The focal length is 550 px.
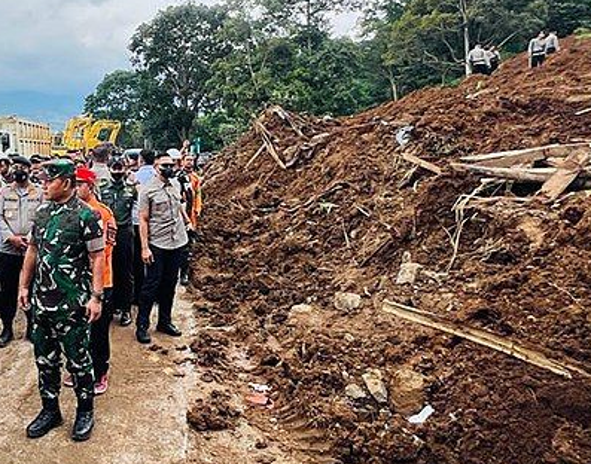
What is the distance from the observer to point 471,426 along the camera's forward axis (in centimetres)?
362

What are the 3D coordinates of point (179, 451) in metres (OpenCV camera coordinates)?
(-0.79, 1.46, 3.72)

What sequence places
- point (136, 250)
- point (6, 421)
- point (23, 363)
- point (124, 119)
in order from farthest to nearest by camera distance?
point (124, 119)
point (136, 250)
point (23, 363)
point (6, 421)

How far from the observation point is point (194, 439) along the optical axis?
392 cm

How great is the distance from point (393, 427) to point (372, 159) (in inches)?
232

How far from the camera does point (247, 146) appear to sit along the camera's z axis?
14.8 m

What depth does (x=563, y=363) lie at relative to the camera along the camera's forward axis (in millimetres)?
3677

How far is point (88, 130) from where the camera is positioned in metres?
22.8

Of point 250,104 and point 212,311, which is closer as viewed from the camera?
point 212,311

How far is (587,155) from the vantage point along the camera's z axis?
611 centimetres

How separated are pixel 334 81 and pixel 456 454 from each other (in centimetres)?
2338

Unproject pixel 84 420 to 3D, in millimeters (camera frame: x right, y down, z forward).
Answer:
(-1450, 1281, 3681)

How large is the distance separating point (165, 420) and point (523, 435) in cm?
232

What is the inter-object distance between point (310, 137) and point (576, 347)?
32.3 feet

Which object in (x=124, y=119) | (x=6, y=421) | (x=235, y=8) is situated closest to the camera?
(x=6, y=421)

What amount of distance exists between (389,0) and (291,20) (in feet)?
22.4

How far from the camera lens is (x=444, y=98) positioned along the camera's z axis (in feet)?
40.5

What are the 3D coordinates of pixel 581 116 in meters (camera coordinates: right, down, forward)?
(3.57, -1.51, 7.70)

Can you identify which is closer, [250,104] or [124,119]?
[250,104]

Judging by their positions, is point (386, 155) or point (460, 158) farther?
point (386, 155)

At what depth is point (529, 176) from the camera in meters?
6.29

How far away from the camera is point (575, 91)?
9.03 metres

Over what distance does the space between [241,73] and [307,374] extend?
2287cm
